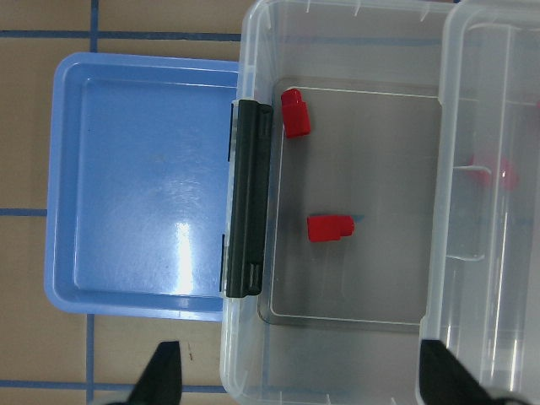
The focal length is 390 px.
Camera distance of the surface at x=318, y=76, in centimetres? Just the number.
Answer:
51.5
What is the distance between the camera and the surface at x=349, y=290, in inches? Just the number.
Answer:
20.6
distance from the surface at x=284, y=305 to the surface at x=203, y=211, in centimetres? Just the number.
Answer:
16.7
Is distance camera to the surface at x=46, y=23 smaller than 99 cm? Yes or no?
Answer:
Yes
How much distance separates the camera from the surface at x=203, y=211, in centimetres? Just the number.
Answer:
52.8
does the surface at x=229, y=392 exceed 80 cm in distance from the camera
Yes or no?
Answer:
No
